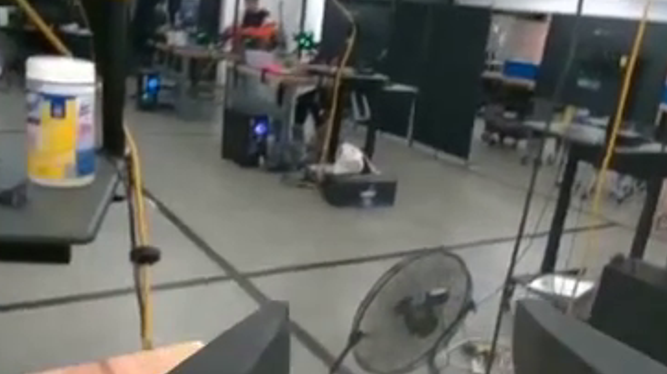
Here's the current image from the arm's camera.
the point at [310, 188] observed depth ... 4.83 m
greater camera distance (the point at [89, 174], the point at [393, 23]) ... The point at [393, 23]
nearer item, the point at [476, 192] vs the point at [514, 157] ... The point at [476, 192]
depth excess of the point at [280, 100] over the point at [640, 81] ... 2.91 m
